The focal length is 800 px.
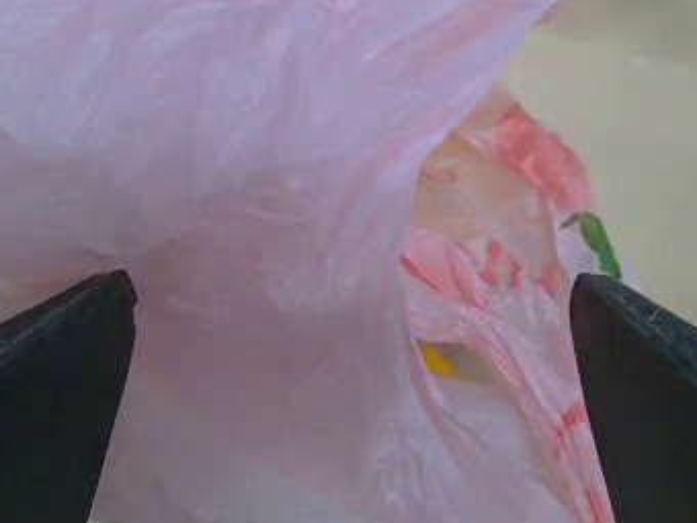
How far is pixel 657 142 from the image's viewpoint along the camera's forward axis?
41.8 cm

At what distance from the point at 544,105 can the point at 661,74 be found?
0.08m

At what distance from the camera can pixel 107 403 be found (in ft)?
0.46

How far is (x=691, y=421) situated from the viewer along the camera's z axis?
9.3 centimetres

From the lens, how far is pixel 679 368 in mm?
97

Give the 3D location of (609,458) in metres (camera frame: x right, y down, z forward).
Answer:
(0.042, 0.031, 0.129)

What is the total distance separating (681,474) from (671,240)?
0.36 meters

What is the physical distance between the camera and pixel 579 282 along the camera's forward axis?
14.7cm

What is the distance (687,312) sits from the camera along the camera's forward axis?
0.44 meters

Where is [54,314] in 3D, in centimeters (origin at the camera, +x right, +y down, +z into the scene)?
(-4.4, 0.8, 12.3)

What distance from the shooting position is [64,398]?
121mm

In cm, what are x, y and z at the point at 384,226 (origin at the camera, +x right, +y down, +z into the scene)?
(0.9, -0.9, 20.3)

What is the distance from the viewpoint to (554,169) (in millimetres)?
257

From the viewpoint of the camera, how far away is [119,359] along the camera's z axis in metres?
0.15
